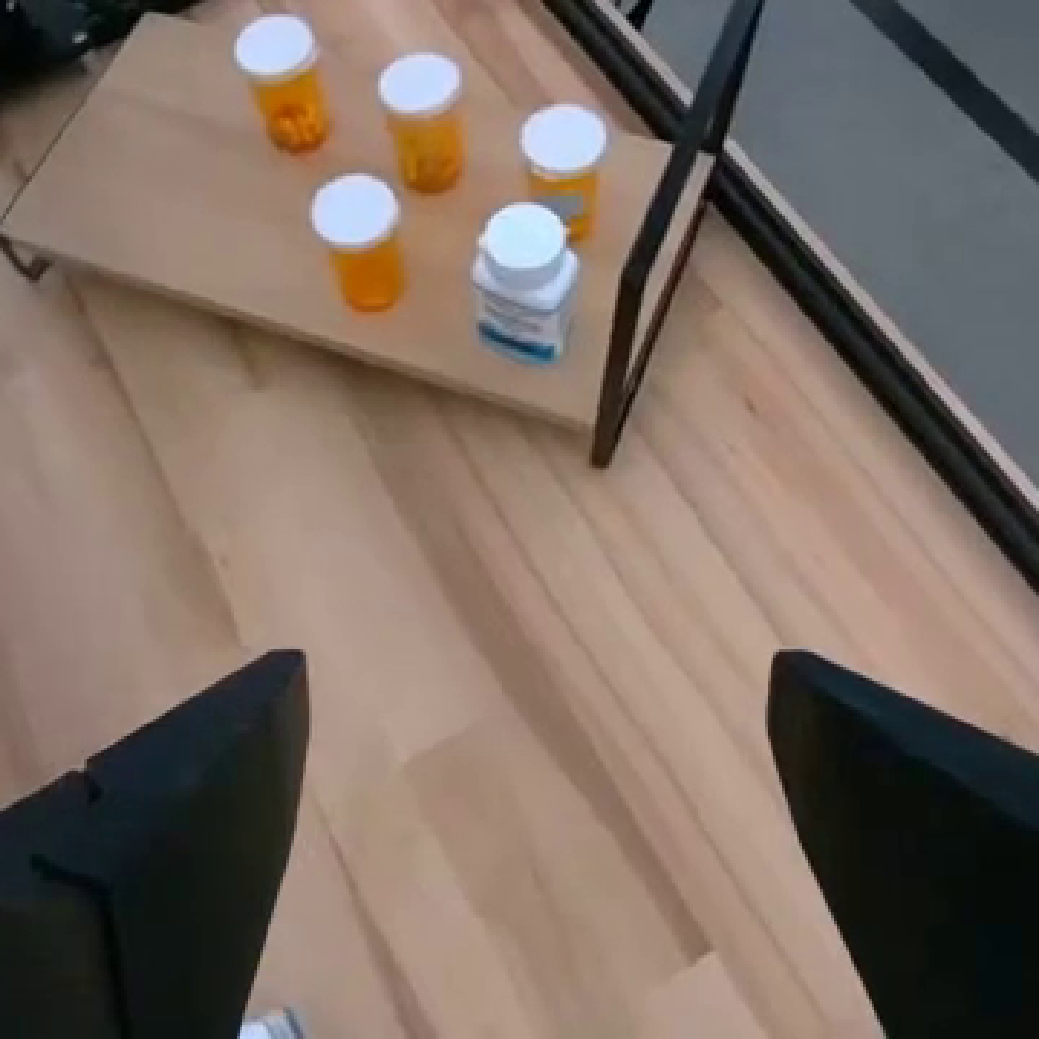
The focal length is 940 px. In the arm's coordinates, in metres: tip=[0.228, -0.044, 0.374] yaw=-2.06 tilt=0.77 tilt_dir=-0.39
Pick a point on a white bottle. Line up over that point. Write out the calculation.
White bottle: pixel (523, 284)
Spot straight below the gripper: (556, 872)
Offset right in the image: about -0.004 m
Offset up in the image: about 0.262 m
Image right, in the arm's axes = (cos(yaw), sin(yaw)) = (cos(-2.06), sin(-2.06)) = (-0.470, -0.883)
Image up, in the arm's axes = (-sin(yaw), cos(yaw)) = (0.883, -0.470)
Move = offset right * image right + offset up * image up = -0.004 * (-0.470, -0.883) + 0.262 * (0.883, -0.470) = (0.233, -0.120) m
Target = tip + move = (0.228, -0.044) + (0.233, -0.120) = (0.461, -0.164) m
Distance to move = sqrt(0.233^2 + (-0.120)^2) = 0.262 m
Lined up before the move (within 0.02 m)? 0.262 >= 0.02, so no
